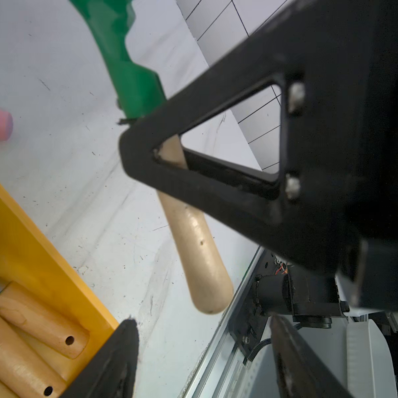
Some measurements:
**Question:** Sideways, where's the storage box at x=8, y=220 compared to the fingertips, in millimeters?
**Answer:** 131mm to the left, approximately.

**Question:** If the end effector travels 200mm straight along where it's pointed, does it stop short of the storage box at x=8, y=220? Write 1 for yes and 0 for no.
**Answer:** 0

